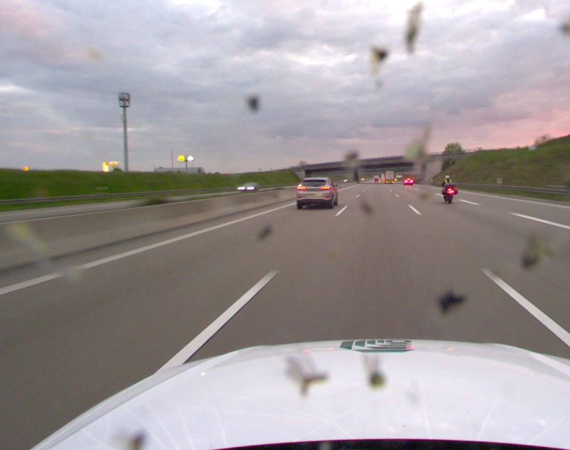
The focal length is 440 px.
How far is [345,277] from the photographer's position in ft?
23.1

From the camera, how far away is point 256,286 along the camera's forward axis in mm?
6780

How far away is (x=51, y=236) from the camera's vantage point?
33.3 feet

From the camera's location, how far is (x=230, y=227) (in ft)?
51.8

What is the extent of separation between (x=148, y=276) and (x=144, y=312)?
87.7 inches

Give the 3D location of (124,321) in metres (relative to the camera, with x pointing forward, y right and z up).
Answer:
(5.59, -1.74, -1.05)

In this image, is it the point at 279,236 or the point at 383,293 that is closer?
the point at 383,293

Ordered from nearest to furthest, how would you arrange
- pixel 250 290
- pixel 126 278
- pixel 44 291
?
pixel 250 290 → pixel 44 291 → pixel 126 278

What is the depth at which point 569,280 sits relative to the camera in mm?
5874

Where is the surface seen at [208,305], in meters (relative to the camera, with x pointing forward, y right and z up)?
(5.99, -0.89, -0.98)

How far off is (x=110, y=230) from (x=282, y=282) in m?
6.55

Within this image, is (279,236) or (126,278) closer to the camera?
(126,278)

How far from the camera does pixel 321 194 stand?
65.5ft

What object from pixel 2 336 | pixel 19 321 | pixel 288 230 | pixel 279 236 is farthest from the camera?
pixel 288 230

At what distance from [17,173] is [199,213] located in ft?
114

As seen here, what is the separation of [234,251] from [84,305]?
4.14 metres

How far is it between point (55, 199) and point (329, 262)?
42.1 metres

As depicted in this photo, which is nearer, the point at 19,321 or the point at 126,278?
the point at 19,321

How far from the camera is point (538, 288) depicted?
564 cm

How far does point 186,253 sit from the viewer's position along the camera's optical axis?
10.4 m

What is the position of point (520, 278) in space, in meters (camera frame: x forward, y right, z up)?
(6.19, 3.60, -0.83)

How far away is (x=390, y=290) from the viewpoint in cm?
610

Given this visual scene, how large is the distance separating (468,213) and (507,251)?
31.7ft
